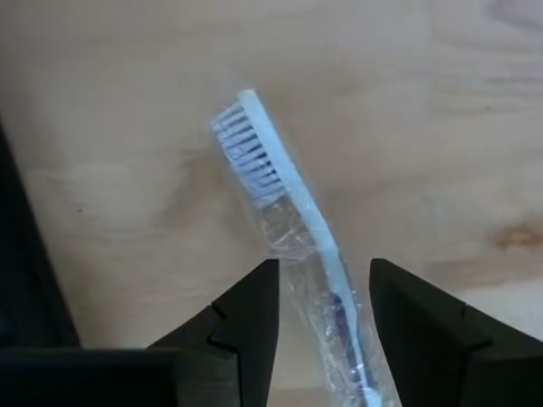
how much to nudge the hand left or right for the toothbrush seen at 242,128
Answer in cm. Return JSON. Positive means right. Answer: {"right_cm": -2.5}
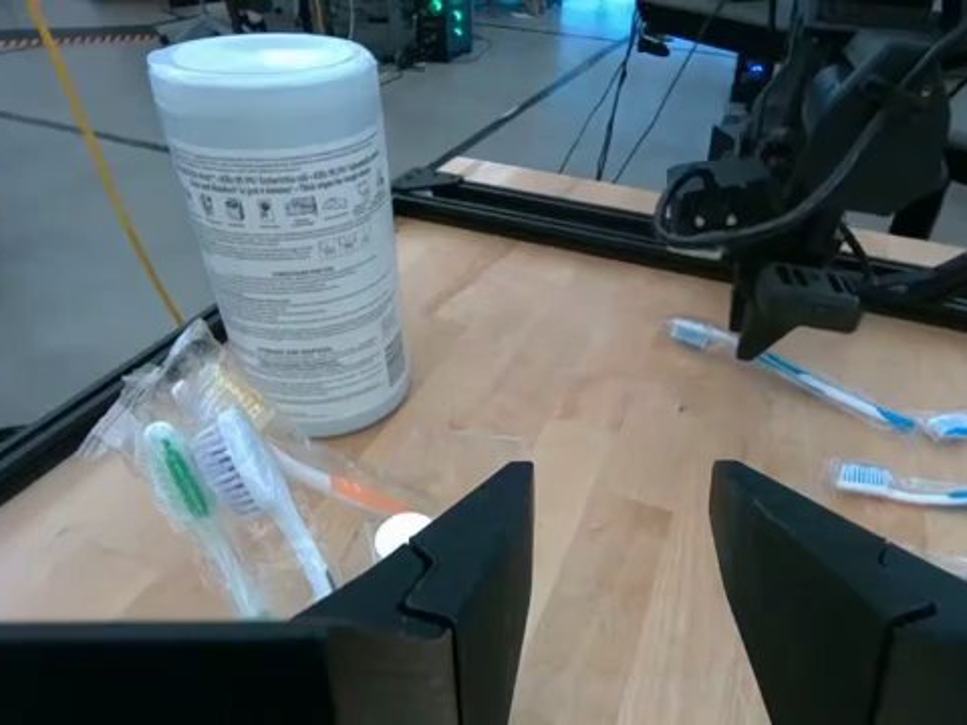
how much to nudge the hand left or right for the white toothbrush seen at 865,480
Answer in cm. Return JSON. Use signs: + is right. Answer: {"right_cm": 17.2}
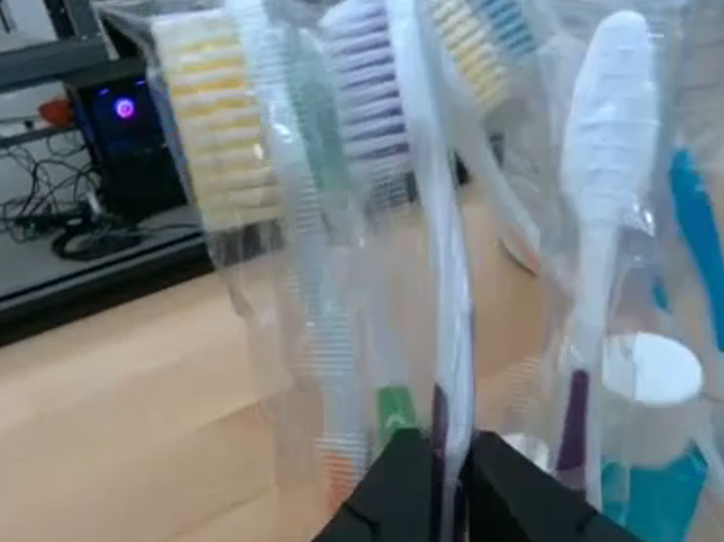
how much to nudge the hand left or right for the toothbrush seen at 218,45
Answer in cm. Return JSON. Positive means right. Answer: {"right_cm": -3.6}
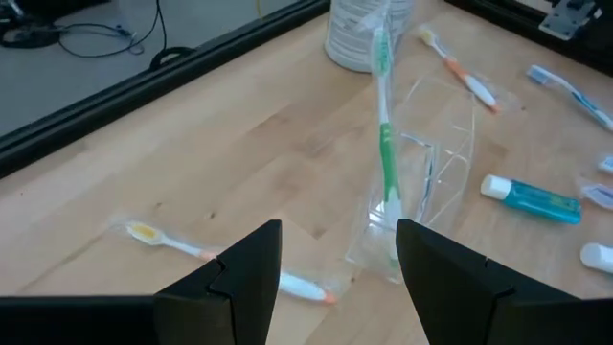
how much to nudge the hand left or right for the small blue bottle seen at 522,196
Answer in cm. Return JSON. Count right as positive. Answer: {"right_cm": 20.5}
